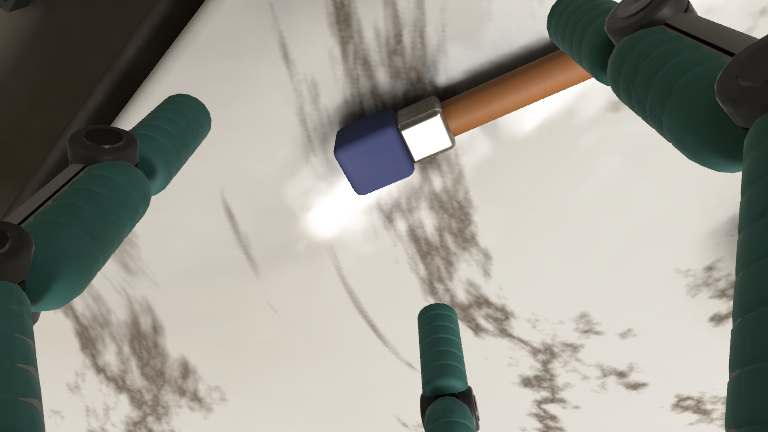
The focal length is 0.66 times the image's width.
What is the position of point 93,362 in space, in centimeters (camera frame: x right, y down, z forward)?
(-18.5, 9.3, 32.5)

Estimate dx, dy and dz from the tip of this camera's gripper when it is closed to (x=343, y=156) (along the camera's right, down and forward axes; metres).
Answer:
(-0.021, -0.011, 0.046)

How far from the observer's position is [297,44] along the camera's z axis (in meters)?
0.215

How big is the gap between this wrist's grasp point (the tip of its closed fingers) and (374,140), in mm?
46

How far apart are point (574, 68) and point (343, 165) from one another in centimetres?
10.0

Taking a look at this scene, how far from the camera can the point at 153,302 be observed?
0.971 feet

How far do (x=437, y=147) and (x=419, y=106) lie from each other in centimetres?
1.9

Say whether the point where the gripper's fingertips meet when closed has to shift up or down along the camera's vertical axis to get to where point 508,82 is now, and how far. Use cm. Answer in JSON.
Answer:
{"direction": "up", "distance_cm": 4.0}

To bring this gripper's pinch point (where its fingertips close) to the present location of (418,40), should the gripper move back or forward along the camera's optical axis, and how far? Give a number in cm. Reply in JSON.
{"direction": "forward", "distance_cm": 4.6}

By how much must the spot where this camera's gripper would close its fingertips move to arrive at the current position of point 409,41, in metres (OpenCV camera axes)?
(0.006, -0.059, 0.046)

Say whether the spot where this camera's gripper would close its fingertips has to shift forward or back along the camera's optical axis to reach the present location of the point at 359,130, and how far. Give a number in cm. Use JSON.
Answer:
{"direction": "forward", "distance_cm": 5.0}

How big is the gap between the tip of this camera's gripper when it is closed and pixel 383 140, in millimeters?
46

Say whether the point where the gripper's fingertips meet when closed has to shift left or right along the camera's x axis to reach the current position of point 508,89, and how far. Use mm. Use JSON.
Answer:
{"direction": "right", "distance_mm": 46}

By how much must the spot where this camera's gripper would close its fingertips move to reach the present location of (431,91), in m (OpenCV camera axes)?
(0.017, -0.041, 0.058)

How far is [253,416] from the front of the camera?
1.152 feet

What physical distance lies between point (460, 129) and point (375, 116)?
3.7 cm

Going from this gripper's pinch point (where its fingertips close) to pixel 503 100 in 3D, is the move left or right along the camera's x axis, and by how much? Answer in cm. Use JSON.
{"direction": "right", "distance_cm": 4.4}

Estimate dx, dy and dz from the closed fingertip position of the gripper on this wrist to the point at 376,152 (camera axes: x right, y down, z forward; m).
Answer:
(-0.007, -0.012, 0.045)

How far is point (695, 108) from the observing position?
2.97 inches

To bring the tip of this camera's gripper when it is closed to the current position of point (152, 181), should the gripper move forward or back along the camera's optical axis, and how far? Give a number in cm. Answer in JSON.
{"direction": "back", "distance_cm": 3.8}
